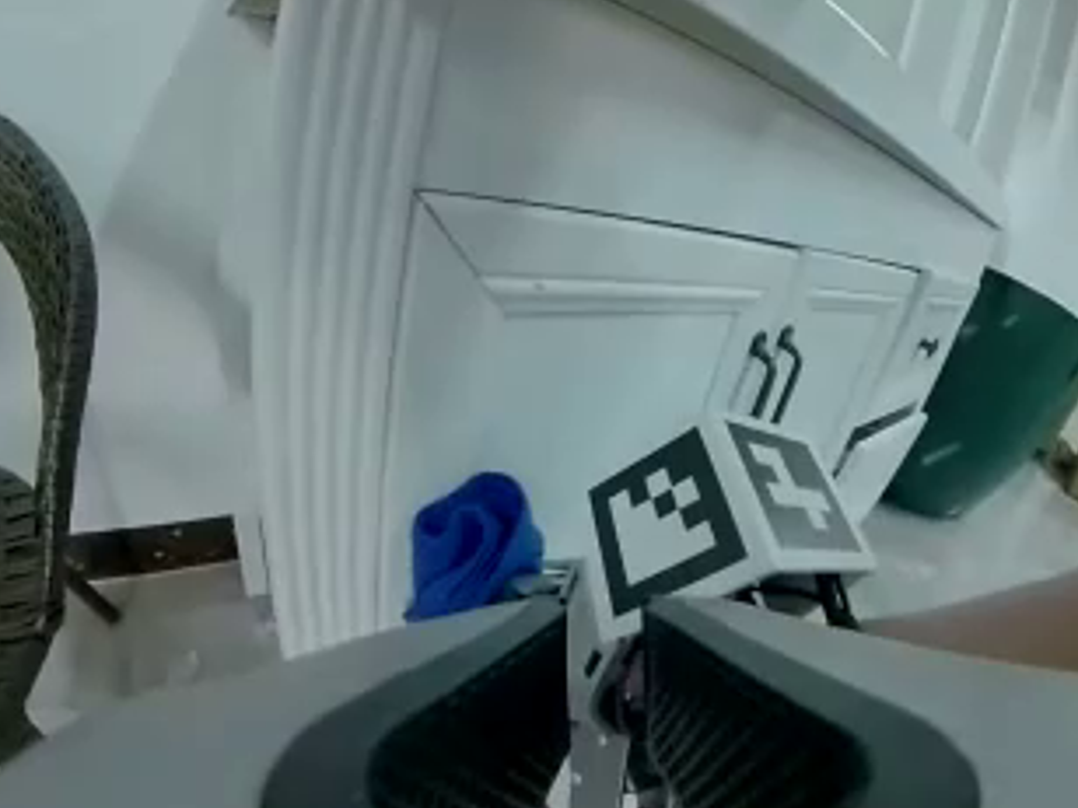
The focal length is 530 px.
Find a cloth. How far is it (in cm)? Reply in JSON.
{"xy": [470, 540], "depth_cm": 25.2}
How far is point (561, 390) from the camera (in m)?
0.29
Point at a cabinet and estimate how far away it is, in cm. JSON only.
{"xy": [516, 337], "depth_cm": 25.3}
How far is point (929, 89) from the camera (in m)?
1.58
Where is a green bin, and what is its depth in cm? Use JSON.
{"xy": [1009, 383], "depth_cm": 102.3}
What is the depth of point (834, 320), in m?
0.48
